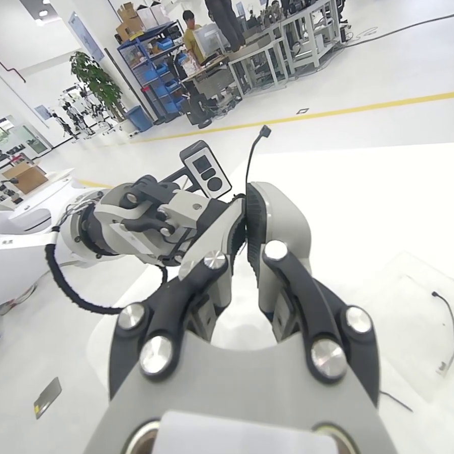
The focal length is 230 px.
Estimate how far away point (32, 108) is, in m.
5.494
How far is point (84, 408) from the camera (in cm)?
102.3
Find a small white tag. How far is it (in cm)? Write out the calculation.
Position in the image: (195, 447)
Edge pixels: (154, 446), (336, 446)
Span in the image = 336 - 154 = 182 px
Real span ≈ 3.6 cm
Distance = focal length · real span / span in the image = 230 · 3.6 / 182 = 4.5 cm
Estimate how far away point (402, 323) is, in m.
0.243
